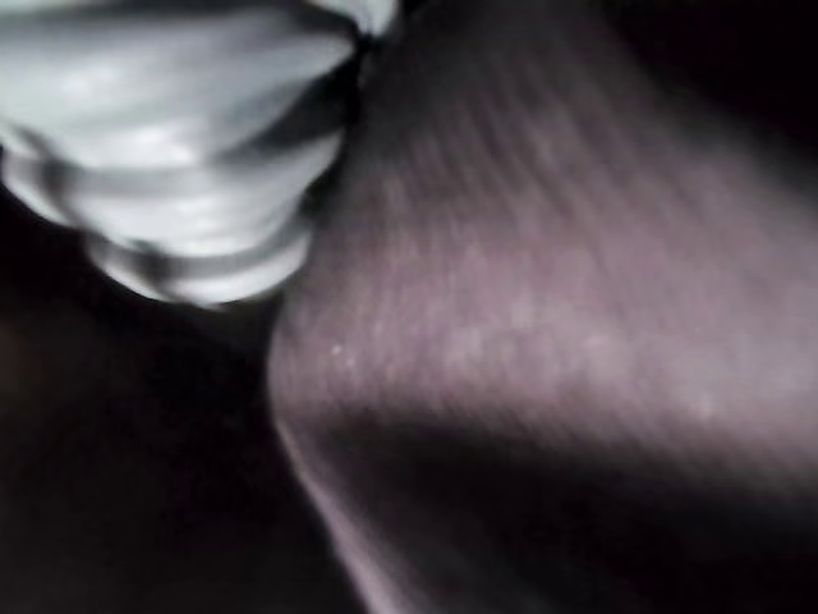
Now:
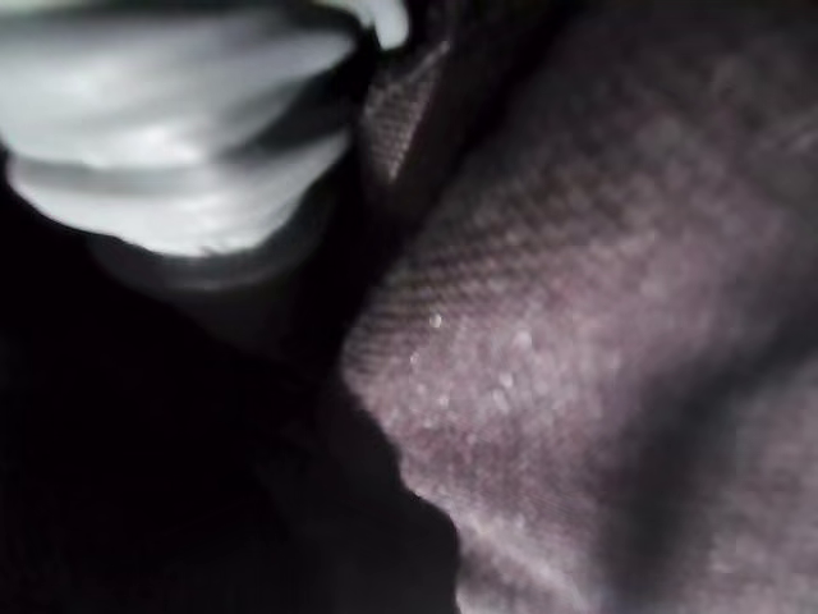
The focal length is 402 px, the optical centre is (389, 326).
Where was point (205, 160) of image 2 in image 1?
moved
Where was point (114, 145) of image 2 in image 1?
on the gripper
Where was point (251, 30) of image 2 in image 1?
on the gripper
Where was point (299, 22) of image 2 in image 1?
on the gripper
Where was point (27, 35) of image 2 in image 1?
on the gripper
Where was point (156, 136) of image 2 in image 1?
on the gripper
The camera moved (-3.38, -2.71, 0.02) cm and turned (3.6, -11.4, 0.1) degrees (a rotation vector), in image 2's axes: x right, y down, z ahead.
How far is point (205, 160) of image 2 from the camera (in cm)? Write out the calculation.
Same point in image 1: it moved, so can't triangulate
Depth by eye ≈ 6.4 cm
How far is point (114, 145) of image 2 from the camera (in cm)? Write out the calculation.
Same point in image 1: it moves with the camera, so can't triangulate
Depth by eye ≈ 6.3 cm
